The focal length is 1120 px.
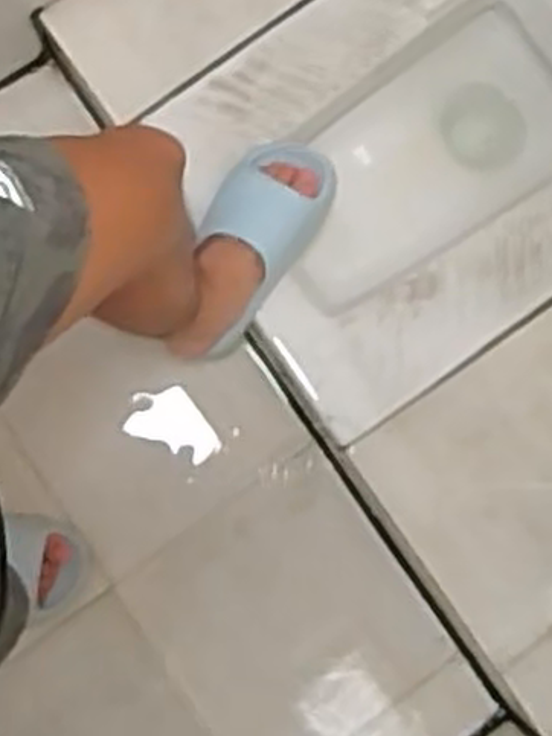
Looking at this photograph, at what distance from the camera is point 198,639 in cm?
136.4

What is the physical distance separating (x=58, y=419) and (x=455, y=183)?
0.60 meters

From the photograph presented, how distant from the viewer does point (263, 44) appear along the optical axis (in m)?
1.26

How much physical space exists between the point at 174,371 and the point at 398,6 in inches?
20.28

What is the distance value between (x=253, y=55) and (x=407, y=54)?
0.19 m

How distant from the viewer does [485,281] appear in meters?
1.27

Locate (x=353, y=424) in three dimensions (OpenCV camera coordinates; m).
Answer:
(0.084, 0.060, 1.241)

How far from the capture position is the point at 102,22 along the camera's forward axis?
1.25 meters

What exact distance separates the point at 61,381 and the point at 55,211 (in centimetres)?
73.4

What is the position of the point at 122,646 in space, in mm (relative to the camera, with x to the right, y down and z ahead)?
(-180, 324, 1355)

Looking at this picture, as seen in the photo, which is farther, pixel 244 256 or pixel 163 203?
pixel 244 256

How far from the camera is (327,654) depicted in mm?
1385

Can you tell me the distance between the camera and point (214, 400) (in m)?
1.40

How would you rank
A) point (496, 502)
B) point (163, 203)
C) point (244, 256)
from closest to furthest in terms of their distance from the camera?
point (163, 203)
point (244, 256)
point (496, 502)

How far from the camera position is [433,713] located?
4.533 feet

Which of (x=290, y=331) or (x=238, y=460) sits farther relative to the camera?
(x=238, y=460)

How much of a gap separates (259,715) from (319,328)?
0.46 metres

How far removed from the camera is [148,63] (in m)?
1.25

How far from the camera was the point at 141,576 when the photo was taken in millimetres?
1370

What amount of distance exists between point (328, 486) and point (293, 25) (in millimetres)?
565

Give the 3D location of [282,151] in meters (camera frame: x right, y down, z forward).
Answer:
(0.008, -0.235, 1.194)

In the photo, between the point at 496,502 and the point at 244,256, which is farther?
the point at 496,502

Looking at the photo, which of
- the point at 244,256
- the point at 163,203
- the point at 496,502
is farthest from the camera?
the point at 496,502
